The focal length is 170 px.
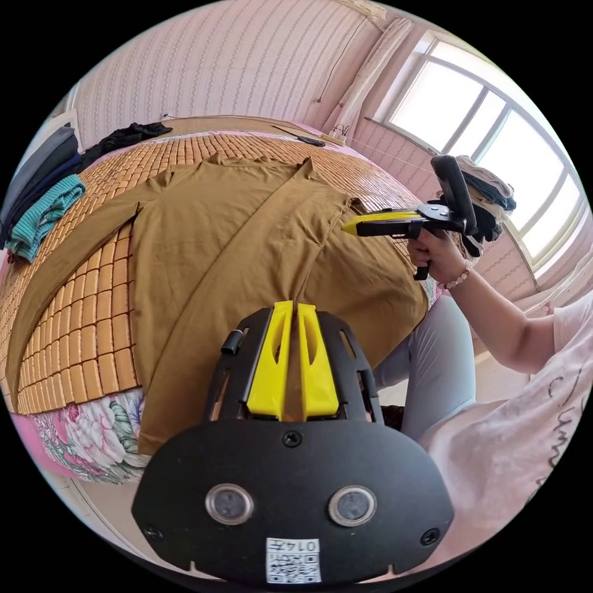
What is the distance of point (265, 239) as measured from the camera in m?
0.247

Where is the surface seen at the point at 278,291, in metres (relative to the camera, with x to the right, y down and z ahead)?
(-0.025, -0.015, 0.218)

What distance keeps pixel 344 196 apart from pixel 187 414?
1.708 ft

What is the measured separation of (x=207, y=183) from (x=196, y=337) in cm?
34.6

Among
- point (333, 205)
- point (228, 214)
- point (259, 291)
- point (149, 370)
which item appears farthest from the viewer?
point (333, 205)

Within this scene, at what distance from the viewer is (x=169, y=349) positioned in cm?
14.3

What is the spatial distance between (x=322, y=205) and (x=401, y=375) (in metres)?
0.572

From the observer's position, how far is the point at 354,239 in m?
0.321

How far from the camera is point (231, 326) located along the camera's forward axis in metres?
0.180

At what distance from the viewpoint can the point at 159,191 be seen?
0.799ft

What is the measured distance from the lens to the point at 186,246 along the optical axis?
207mm

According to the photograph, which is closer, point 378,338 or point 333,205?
point 378,338

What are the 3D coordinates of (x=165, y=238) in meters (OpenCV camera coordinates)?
(-0.195, -0.094, 0.200)

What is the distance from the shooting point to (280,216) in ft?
0.914

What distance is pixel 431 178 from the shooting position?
1.120 metres

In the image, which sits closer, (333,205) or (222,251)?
(222,251)

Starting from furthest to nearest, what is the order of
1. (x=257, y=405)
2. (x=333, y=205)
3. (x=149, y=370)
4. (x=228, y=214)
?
(x=333, y=205) → (x=228, y=214) → (x=149, y=370) → (x=257, y=405)

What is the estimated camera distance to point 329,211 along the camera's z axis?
0.334 m

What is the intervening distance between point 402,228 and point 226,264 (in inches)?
9.32

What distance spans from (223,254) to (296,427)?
8.90 inches

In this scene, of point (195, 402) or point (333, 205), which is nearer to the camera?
point (195, 402)

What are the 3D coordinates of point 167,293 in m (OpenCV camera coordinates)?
(-0.156, -0.011, 0.170)

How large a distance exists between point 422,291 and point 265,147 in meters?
0.753
